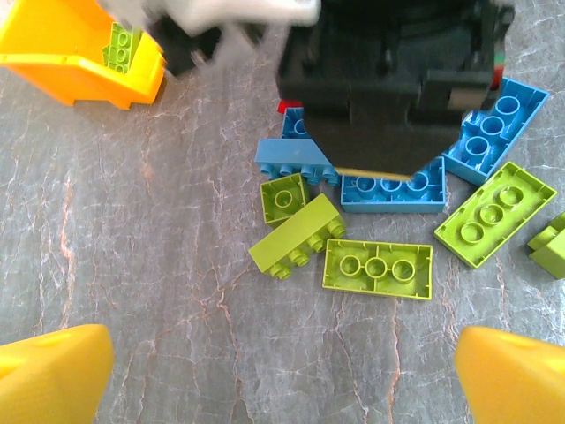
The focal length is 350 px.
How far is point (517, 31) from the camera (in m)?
0.248
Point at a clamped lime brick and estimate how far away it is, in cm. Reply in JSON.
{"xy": [285, 194], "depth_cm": 25.1}
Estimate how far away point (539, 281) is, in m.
0.200
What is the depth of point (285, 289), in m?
0.251
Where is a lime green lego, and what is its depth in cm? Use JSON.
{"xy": [513, 194], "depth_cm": 20.9}
